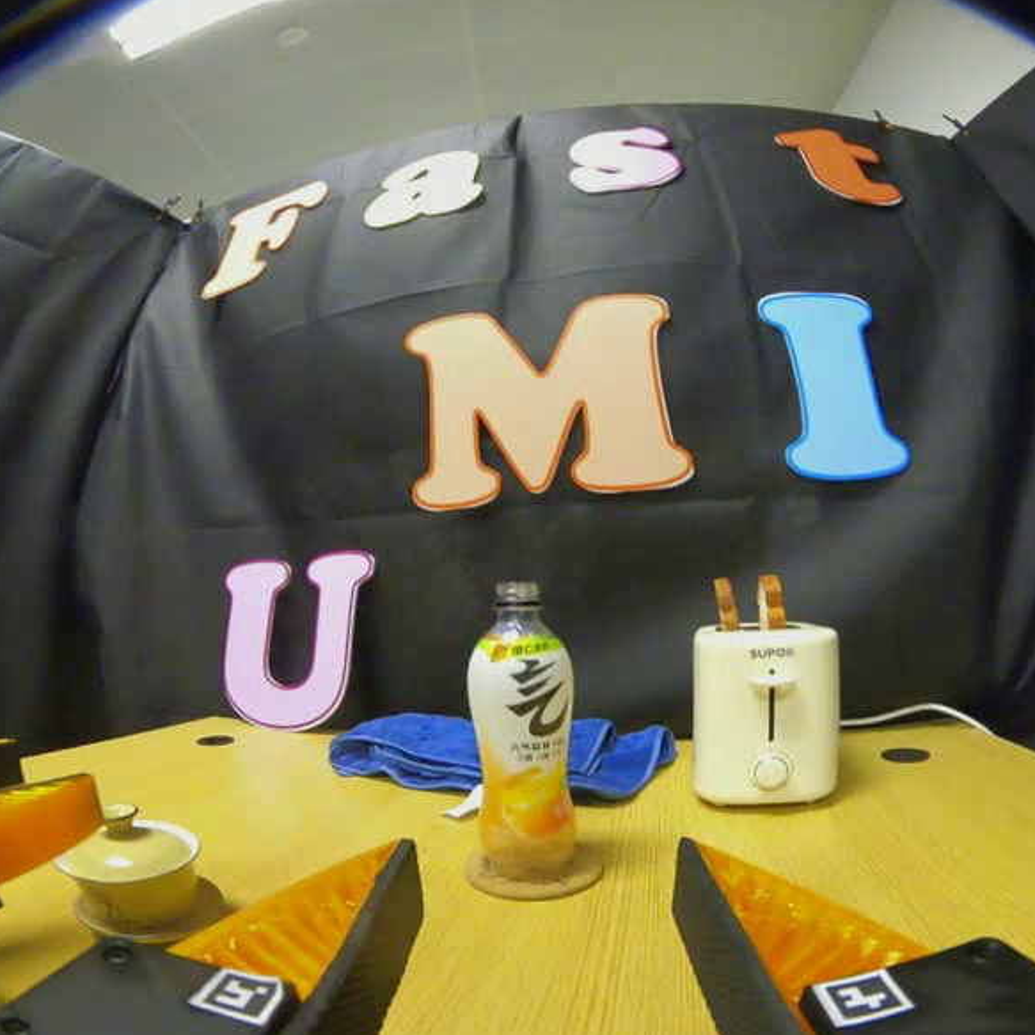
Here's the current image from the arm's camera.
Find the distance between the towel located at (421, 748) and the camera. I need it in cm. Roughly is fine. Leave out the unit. 55
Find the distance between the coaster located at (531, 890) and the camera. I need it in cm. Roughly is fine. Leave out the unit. 31
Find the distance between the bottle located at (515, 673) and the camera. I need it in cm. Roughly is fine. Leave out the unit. 30
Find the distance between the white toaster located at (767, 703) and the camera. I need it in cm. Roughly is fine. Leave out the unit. 40
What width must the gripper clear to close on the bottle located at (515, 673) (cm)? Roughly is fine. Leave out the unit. 5
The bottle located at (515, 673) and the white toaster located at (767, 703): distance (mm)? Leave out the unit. 209
